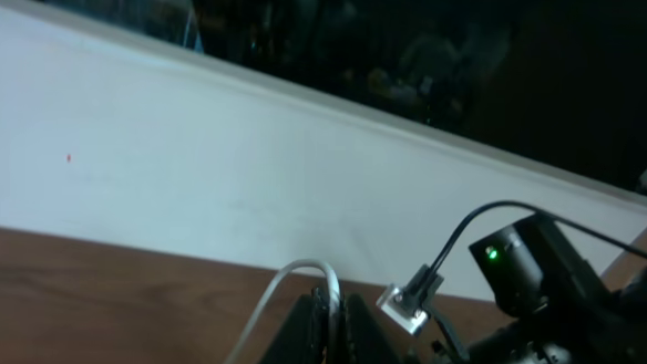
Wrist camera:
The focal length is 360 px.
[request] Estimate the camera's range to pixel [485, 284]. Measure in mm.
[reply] Roughly 904 mm
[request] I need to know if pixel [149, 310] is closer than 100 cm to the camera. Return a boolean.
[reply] True
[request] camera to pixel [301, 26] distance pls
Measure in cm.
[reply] Roughly 72.7 cm
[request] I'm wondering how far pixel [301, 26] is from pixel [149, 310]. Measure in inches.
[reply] Roughly 23.4 in
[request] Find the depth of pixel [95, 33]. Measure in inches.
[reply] Roughly 20.0 in
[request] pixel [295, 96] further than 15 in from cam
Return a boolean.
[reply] True
